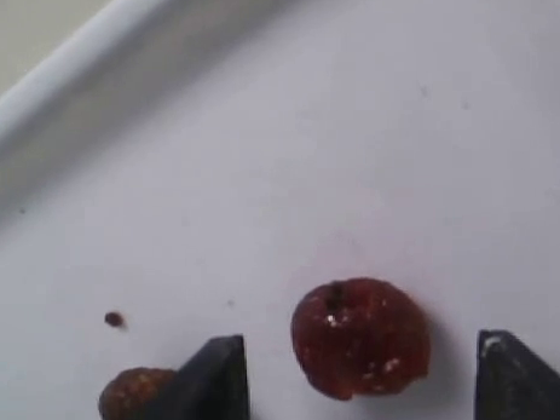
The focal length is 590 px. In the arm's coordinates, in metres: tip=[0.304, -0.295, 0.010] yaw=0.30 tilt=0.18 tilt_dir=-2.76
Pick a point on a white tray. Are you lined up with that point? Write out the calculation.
White tray: at (265, 127)
Spot straight below the gripper: (363, 369)
Error right in the image ~ -0.026 m
Error up in the image ~ 0.046 m
Image right, in the arm's axes = (cos(yaw), sin(yaw)) = (cos(0.30), sin(0.30)) = (0.955, 0.296)
Image up, in the arm's axes = (-sin(yaw), cos(yaw)) = (-0.296, 0.955)
Move = error right * image right + error up * image up = -0.026 * (0.955, 0.296) + 0.046 * (-0.296, 0.955) = (-0.038, 0.036) m
Target = tip + move = (0.304, -0.295) + (-0.038, 0.036) = (0.266, -0.259) m
Length of the move = sqrt((-0.038)**2 + 0.036**2) = 0.052 m
Lined up (within 0.02 m)? 0.052 >= 0.02, so no
